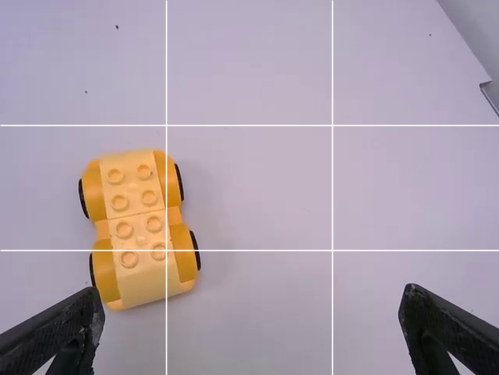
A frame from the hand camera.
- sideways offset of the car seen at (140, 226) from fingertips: Left 6.1 cm.
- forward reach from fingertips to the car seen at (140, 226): 7.2 cm.
